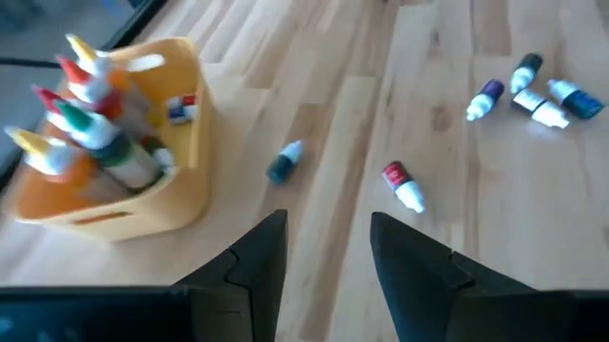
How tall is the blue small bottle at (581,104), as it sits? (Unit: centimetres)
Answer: ~2.1 cm
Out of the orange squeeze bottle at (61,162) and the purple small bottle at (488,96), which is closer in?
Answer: the orange squeeze bottle
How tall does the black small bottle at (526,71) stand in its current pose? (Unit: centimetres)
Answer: ~2.0 cm
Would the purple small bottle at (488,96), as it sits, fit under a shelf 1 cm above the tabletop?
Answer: no
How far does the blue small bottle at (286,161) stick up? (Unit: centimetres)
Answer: ~1.7 cm
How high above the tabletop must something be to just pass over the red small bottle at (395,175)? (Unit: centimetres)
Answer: ~1.7 cm
